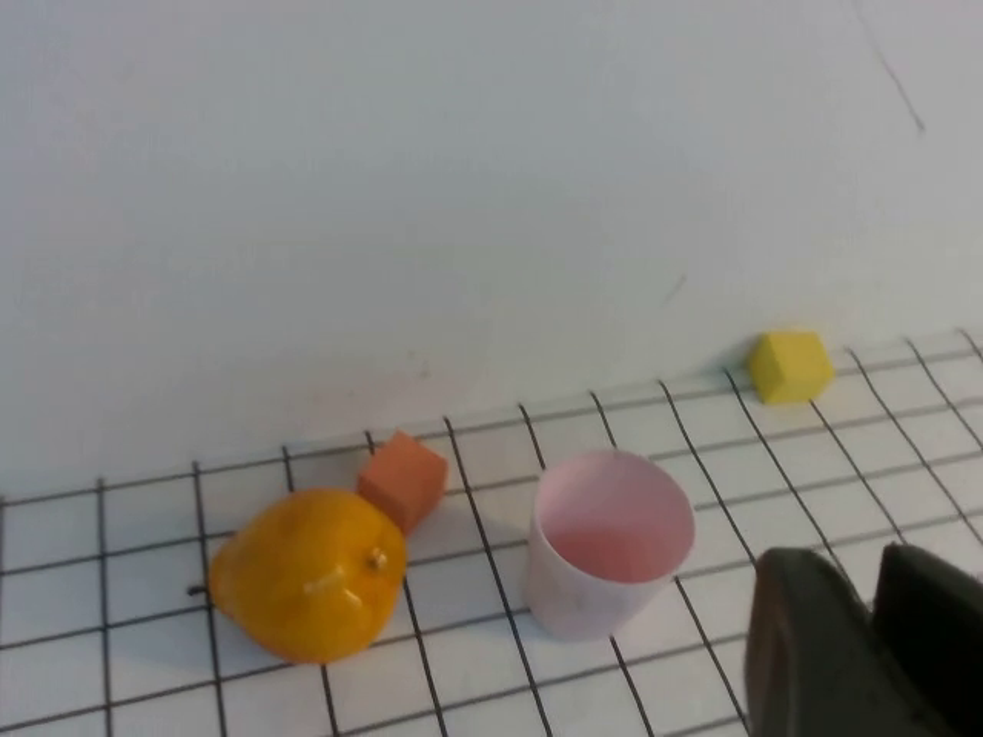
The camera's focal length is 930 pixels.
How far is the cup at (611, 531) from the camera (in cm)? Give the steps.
Real size ≈ 9.4 cm
Endpoints: (601, 636), (620, 452)
Size in the image = sqrt((620 - 601)^2 + (636 - 452)^2) = 185 px
Depth = focal length * real size / size in the image = 930 * 9.4 / 185 = 47.3 cm
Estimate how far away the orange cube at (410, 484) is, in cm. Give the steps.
Real size ≈ 4.4 cm
Endpoints: (375, 453), (435, 506)
Size in the image = sqrt((435 - 375)^2 + (506 - 453)^2) = 80 px
Depth = focal length * real size / size in the image = 930 * 4.4 / 80 = 51.2 cm
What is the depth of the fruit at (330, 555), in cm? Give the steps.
Real size ≈ 8.2 cm
Endpoints: (256, 641), (373, 507)
Size in the image = sqrt((373 - 256)^2 + (641 - 507)^2) = 178 px
Depth = focal length * real size / size in the image = 930 * 8.2 / 178 = 42.8 cm
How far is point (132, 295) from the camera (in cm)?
42.3
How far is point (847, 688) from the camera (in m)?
0.081
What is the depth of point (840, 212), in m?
0.527
